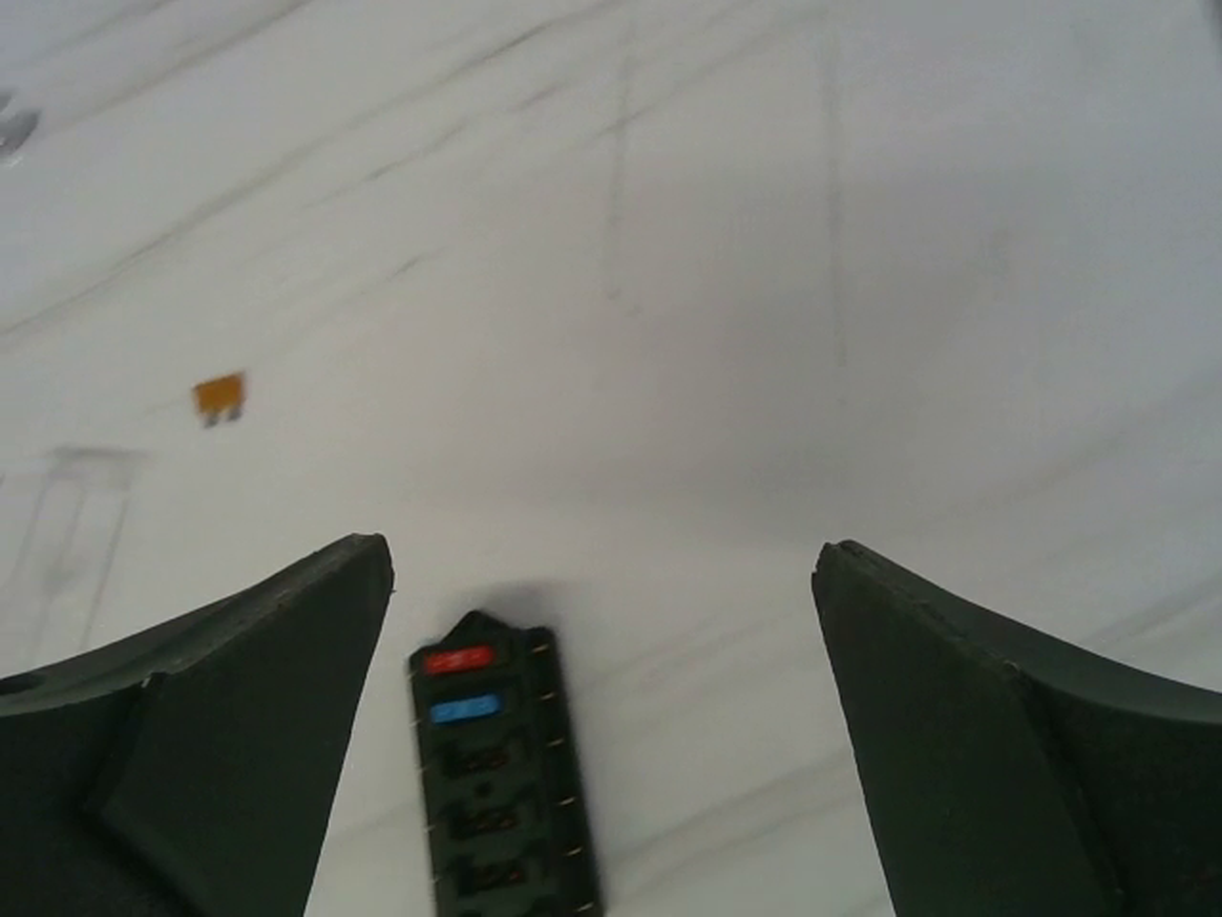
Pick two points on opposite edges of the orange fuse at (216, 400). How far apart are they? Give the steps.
Actual span ~ 2.1 cm
Edge pixels: (198, 405), (246, 393)
Span in the image = sqrt((246 - 198)**2 + (405 - 393)**2) = 49 px
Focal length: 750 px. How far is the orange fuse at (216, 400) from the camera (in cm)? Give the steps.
Depth = focal length * actual span / span in the image = 750 * 2.1 / 49 = 32.1 cm
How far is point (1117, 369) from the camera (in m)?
0.28
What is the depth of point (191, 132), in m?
0.35
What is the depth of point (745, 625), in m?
0.26
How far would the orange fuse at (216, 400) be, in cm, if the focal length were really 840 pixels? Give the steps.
Depth = focal length * actual span / span in the image = 840 * 2.1 / 49 = 36.0 cm
